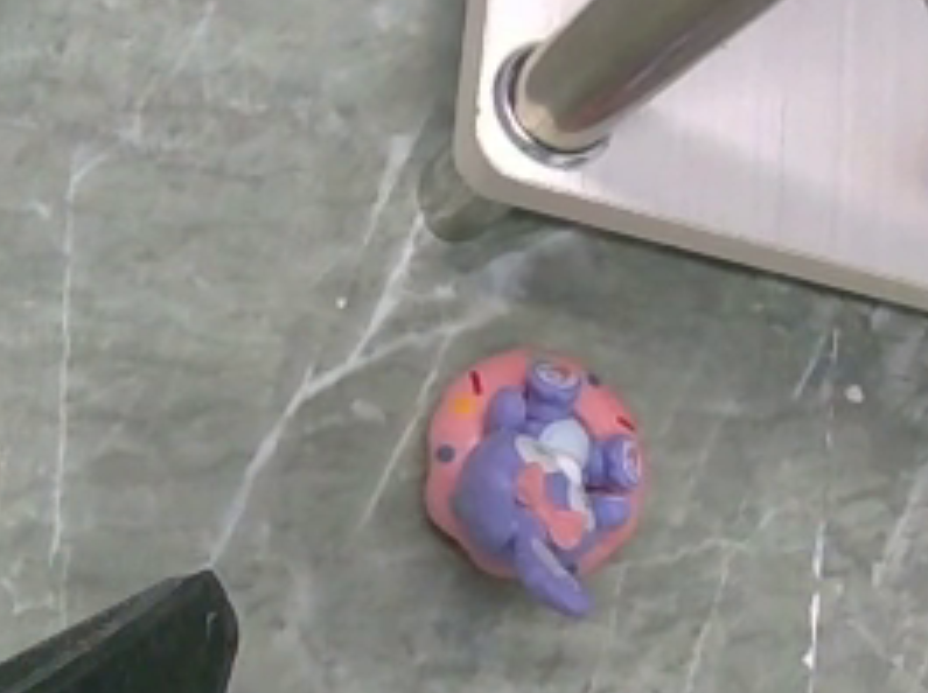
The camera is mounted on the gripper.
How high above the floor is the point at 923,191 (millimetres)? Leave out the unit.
65
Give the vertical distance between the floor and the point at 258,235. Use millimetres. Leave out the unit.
0
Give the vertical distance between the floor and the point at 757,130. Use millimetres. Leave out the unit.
65
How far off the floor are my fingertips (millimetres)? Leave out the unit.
209
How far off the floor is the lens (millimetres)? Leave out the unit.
343
